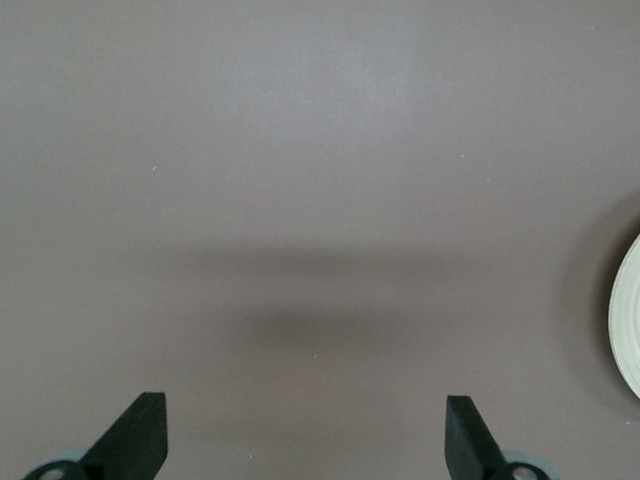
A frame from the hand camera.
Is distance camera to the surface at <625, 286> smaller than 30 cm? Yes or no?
no
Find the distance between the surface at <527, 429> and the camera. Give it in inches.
roughly 22.2 in
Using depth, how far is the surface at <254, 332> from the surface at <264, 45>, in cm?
roughly 31.7 cm
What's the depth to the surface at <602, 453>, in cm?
roughly 56.8 cm
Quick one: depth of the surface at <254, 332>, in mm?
roughly 551 mm
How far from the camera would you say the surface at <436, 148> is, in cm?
roughly 50.9 cm
